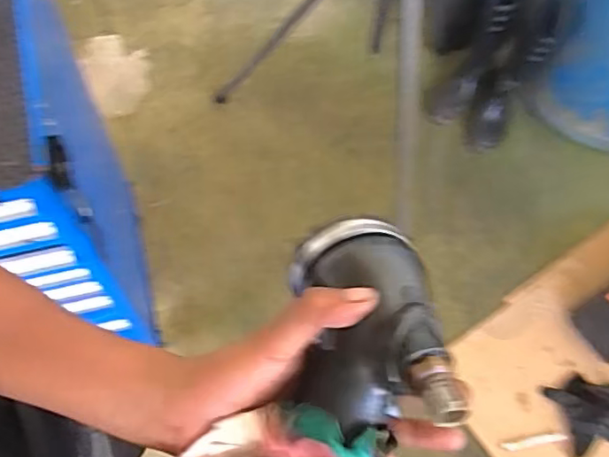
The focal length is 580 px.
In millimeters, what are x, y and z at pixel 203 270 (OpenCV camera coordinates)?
(-284, 117, 1577)

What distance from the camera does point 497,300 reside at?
5.172 feet

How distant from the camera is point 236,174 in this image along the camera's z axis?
1.722 meters

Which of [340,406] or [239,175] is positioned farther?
[239,175]

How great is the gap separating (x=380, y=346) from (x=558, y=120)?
1695 millimetres

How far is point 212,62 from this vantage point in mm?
1840

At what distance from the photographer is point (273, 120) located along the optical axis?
1.786 metres

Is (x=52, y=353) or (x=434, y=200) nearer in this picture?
(x=52, y=353)

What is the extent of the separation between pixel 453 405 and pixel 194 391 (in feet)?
0.466

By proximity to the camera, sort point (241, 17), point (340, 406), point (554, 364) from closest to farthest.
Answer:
point (340, 406) → point (554, 364) → point (241, 17)

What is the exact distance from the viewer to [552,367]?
60.05 inches

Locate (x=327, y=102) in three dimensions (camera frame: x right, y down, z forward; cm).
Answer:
(6.3, -38.2, 182.9)

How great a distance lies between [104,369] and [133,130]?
1491mm

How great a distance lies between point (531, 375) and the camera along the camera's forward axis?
4.976ft

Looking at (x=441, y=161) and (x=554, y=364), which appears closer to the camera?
(x=554, y=364)

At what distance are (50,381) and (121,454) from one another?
0.247 m

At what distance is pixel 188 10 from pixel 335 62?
509 millimetres

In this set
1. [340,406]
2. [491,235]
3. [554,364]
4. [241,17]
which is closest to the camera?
[340,406]

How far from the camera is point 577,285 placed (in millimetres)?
1603

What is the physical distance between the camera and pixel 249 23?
1.886 meters

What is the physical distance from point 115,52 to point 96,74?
0.094 meters

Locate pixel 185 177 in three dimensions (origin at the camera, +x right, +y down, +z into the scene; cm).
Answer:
(-35.8, -15.1, 170.3)

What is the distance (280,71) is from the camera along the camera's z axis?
1835 mm
